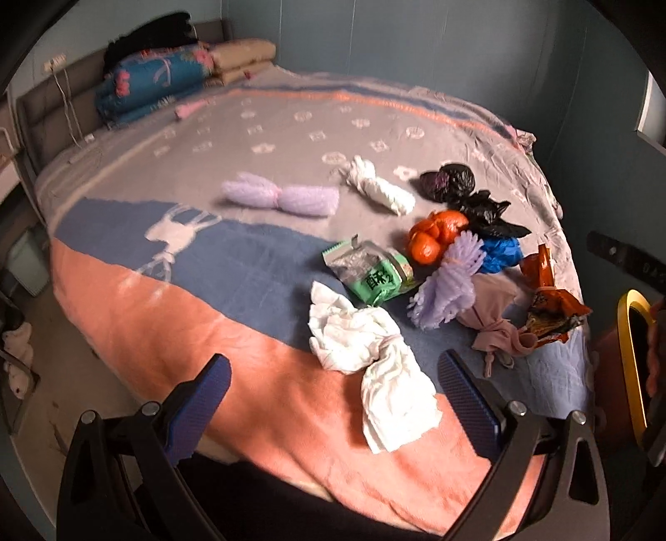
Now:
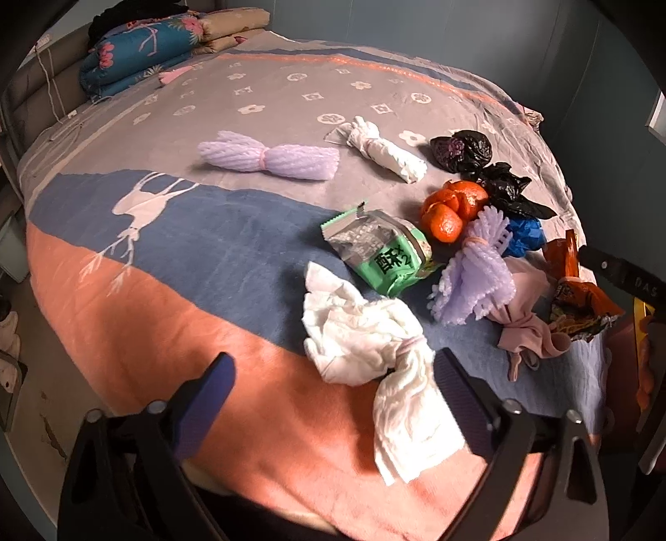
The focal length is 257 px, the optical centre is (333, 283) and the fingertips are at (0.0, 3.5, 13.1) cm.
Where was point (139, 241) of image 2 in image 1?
[175, 264]
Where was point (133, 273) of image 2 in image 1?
[171, 288]
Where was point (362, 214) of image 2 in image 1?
[356, 244]
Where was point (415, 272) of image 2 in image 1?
[397, 288]
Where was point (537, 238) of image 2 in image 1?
[513, 255]
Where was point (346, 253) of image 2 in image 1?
[343, 275]
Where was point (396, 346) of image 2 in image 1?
[378, 342]
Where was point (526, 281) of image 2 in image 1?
[492, 292]
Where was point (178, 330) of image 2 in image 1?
[210, 333]
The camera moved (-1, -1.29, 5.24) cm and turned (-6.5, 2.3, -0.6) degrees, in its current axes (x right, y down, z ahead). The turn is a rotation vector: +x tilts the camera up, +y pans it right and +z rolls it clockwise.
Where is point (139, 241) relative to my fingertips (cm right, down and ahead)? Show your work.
In image 1: (175, 264)
Lens distortion: too large to triangulate
Depth ≈ 18.2 cm
Right of the camera ≈ -17.6 cm
Down from the camera ≈ -3.7 cm
From the fingertips = (right, down, depth) − fingertips = (-17.6, -3.7, 18.2) − (0.0, 3.5, 13.1) = (-17.6, -7.2, 5.1) cm
Would the fingertips close on that exact spot? no
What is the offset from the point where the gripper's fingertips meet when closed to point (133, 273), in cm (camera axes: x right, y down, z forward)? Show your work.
In image 1: (171, 288)
Lens distortion: too large to triangulate
Depth ≈ 16.4 cm
Right of the camera ≈ -16.5 cm
Down from the camera ≈ -0.8 cm
From the fingertips = (right, down, depth) − fingertips = (-16.5, -0.8, 16.4) − (0.0, 3.5, 13.1) = (-16.5, -4.3, 3.3) cm
Would the fingertips close on that exact spot? no
